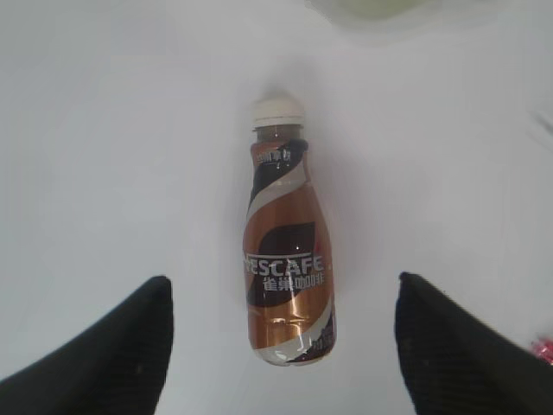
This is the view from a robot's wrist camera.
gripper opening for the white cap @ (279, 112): 18 mm
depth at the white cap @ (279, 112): 262 mm
